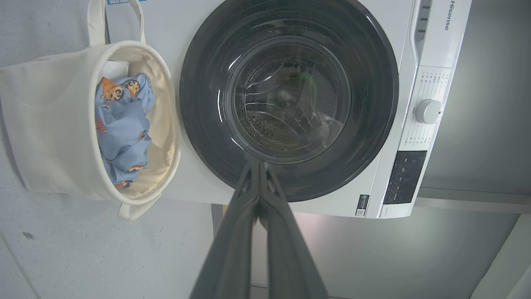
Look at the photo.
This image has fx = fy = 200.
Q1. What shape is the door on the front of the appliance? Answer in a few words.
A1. Round, like a circle

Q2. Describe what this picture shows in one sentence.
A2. A gripper reaches toward a white front-loading washing machine with a dark round door, next to a cream basket holding a blue patterned cloth.

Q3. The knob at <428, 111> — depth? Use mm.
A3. about 450 millimeters

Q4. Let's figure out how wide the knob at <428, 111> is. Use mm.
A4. about 54 millimeters

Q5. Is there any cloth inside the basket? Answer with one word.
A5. Yes

